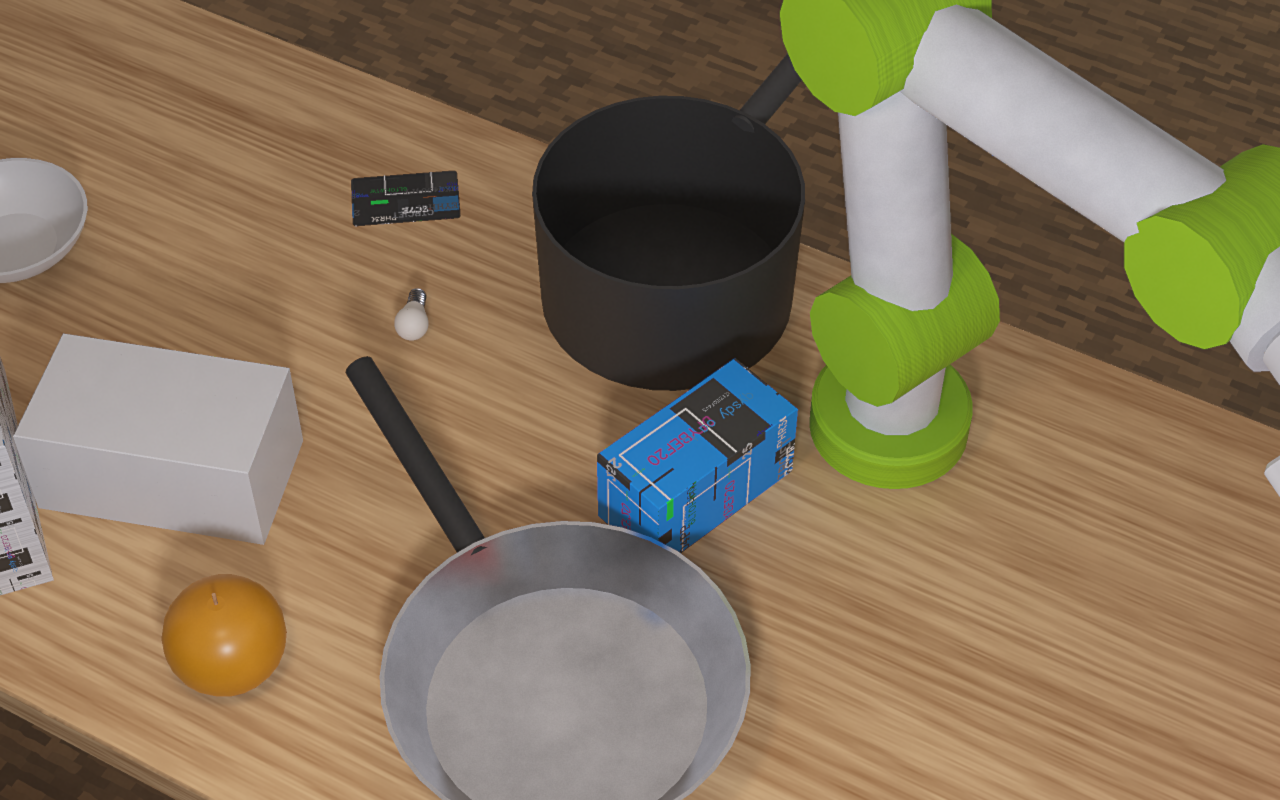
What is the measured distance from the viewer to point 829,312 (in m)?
1.464

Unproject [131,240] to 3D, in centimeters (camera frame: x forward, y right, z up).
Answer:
(169.8, -40.1, 12.6)

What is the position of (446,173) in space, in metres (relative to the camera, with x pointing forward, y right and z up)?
(1.745, -0.157, 0.184)

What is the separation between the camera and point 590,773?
139.1 cm

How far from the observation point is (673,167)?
168.9cm

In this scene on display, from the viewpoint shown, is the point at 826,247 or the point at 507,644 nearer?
the point at 507,644

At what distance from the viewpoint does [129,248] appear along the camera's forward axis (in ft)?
5.552

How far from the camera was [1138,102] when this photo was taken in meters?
2.984

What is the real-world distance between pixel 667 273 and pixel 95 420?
455 mm

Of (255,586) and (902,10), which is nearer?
(902,10)

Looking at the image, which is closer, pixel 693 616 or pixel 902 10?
pixel 902 10

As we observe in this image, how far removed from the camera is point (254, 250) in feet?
5.549

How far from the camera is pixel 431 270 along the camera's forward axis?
1.678 metres

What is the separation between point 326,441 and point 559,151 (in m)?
0.278

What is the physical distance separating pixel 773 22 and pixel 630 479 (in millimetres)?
1748

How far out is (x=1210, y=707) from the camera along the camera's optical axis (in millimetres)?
1428

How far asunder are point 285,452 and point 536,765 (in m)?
0.303

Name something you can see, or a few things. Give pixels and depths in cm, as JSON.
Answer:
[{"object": "card", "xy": [405, 198], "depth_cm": 172.7}, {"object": "box", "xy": [698, 458], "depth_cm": 146.9}]
